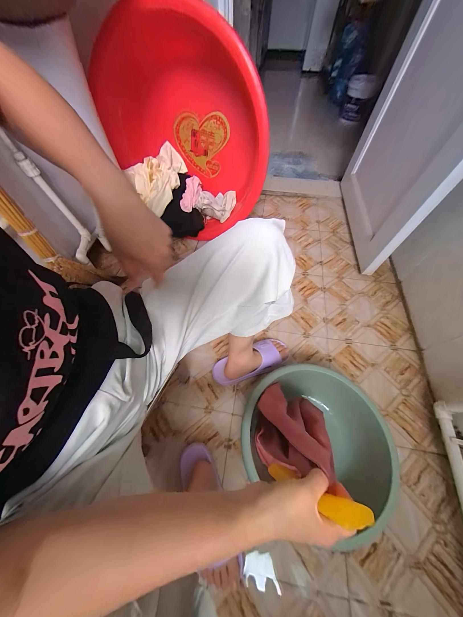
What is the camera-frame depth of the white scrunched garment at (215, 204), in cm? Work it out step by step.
Edges: (195, 204), (236, 204)
Actual size parallel to the image plane ≈ 18.7 cm
Apparent size = 236 - 195 = 41 px
Focal length ≈ 200 px
Depth = focal length * actual size / apparent size = 200 * 18.7 / 41 = 91.2 cm
